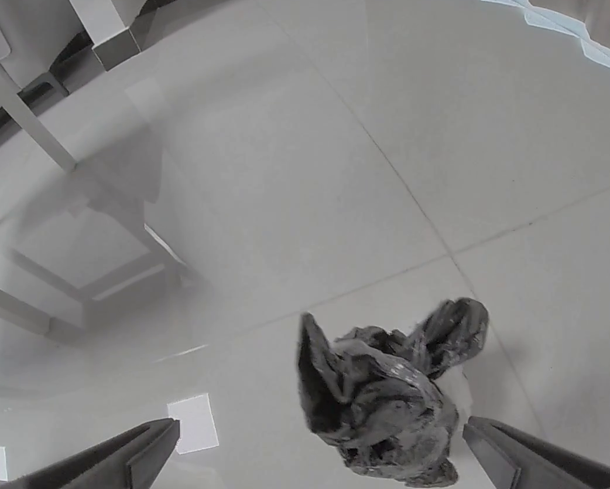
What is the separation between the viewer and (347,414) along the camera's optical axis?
0.328ft

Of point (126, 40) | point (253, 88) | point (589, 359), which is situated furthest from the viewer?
point (126, 40)

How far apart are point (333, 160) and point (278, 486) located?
14.52 inches

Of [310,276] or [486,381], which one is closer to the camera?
[486,381]

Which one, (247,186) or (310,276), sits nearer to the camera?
(310,276)

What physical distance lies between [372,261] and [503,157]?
0.780ft

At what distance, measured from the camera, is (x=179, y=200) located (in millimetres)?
415

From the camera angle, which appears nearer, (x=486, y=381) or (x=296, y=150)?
(x=486, y=381)

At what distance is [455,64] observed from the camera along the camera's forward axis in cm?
48.8

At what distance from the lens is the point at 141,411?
10.41 inches

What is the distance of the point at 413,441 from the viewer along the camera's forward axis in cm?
12.4

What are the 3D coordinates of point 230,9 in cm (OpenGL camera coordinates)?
(-26.9, 84.6, -93.7)

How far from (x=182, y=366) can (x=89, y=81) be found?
111.6 cm

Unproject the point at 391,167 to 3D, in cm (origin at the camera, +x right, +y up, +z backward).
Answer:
(10.8, 9.7, -37.0)

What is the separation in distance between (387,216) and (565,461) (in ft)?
0.984

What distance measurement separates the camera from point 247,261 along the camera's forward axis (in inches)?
13.20

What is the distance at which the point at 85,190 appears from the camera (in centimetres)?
49.7

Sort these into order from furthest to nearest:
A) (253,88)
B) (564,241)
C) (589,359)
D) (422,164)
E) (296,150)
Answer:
(253,88)
(296,150)
(422,164)
(564,241)
(589,359)

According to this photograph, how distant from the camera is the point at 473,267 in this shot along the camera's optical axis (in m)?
0.280

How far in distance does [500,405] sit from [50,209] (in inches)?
30.04

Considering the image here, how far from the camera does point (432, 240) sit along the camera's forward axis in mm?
306

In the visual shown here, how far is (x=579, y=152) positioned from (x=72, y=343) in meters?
0.745

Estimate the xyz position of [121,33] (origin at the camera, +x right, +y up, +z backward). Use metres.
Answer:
(-0.599, 0.697, -0.806)
